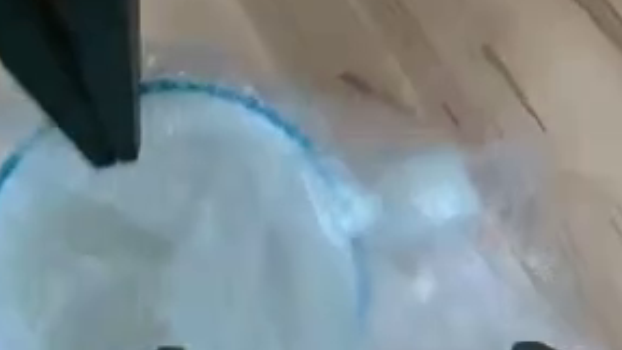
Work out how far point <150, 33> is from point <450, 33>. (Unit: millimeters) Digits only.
110

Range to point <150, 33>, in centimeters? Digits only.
26.5

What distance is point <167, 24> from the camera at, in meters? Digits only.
0.265

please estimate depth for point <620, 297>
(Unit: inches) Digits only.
9.7

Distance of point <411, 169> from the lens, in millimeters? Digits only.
254

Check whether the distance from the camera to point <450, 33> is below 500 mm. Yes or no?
yes

